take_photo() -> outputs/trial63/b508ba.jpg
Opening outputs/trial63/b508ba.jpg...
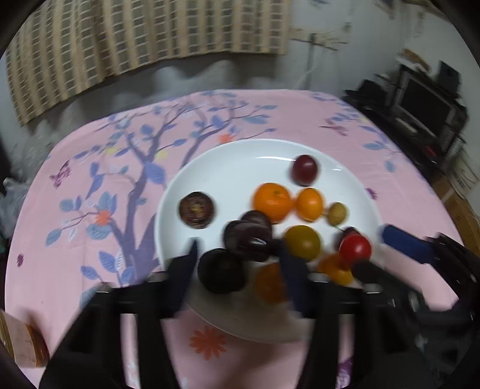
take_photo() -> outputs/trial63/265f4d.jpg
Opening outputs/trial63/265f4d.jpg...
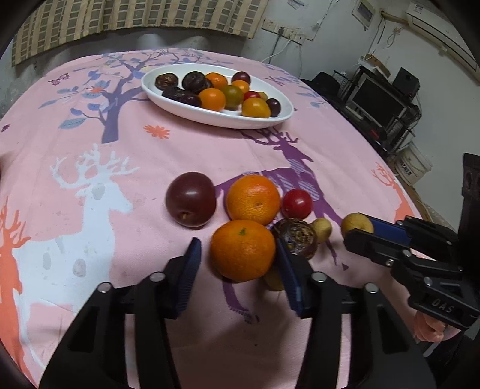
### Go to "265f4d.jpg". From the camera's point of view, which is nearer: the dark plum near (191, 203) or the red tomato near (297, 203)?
The dark plum.

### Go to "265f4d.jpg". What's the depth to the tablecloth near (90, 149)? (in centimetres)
14.7 cm.

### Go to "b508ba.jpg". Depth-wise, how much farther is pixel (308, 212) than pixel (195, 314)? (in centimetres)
4.8 cm.

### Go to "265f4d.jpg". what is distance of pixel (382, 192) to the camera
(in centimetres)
26.5 cm.

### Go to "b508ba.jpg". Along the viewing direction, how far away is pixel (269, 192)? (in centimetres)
18.7 cm.

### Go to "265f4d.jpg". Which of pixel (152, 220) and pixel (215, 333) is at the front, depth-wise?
Pixel (215, 333).

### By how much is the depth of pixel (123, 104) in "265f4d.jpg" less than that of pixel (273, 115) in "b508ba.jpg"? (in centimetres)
16.7 cm.

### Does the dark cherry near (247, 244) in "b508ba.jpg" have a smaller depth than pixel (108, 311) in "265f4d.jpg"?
No.

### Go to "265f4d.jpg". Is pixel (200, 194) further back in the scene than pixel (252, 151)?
No.

